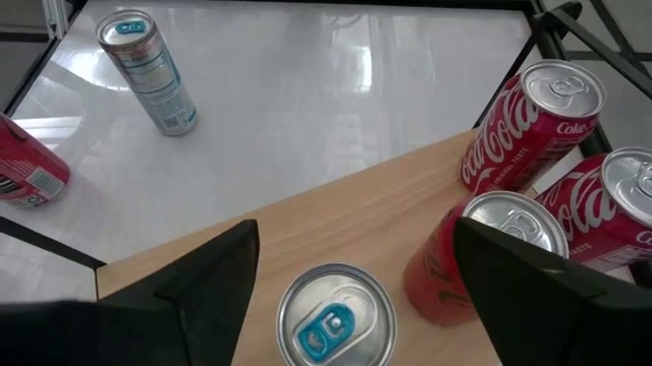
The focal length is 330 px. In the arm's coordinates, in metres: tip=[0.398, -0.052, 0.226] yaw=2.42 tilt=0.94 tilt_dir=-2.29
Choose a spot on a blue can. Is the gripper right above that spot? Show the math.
Blue can: at (334, 323)
Where the gripper would land: (346, 282)
Error right in the image ≈ -0.006 m
Error up in the image ≈ -0.017 m
Image right, in the arm's axes = (cos(yaw), sin(yaw)) = (cos(2.42), sin(2.42)) = (-0.751, 0.661)
Image up, in the arm's axes = (-sin(yaw), cos(yaw)) = (-0.661, -0.751)
Move = error right · image right + error up · image up = -0.006 · (-0.751, 0.661) + (-0.017) · (-0.661, -0.751) = (0.016, 0.009) m
Target = tip + move = (0.398, -0.052) + (0.016, 0.009) = (0.414, -0.043) m
Length of the move = √(0.016² + 0.009²) = 0.018 m
Lined up (within 0.02 m)? 0.018 < 0.02, so yes
